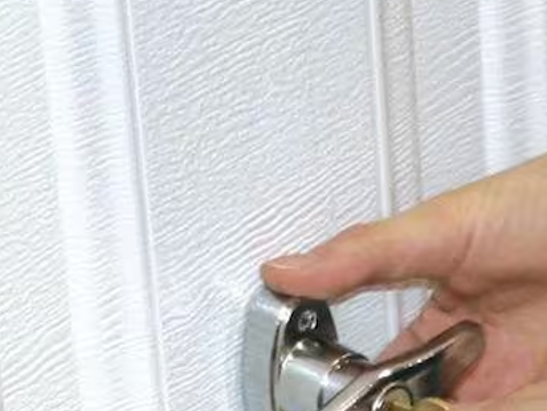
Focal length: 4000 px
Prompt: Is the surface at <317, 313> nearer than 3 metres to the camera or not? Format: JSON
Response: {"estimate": true}

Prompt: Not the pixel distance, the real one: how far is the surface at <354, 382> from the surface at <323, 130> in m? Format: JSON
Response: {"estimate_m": 0.08}

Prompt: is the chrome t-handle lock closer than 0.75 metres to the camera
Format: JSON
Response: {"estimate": false}

